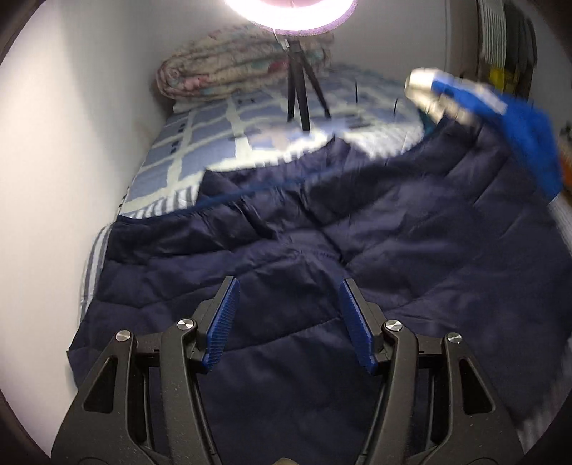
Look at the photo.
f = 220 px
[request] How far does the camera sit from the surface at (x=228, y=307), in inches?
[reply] 3.7in
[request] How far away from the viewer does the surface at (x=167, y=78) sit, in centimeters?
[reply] 63.3cm
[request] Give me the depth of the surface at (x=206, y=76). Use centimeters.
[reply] 68.9cm
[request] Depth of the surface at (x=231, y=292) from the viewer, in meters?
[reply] 0.101m
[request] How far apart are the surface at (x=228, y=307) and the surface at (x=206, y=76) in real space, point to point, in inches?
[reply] 36.5in
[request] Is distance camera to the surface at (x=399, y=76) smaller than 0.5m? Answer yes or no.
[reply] no
